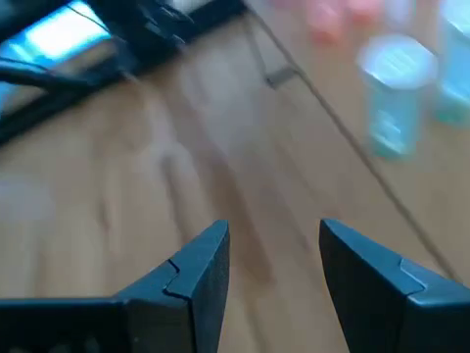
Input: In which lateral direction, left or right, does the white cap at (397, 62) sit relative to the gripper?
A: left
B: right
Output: B
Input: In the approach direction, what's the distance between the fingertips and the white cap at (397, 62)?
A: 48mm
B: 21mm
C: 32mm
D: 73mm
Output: A
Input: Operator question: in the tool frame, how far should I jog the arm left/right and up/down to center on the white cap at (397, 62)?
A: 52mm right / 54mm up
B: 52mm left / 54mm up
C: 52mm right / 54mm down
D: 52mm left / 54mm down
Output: A
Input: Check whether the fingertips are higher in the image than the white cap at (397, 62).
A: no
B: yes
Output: A
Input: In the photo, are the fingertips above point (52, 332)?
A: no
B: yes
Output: B
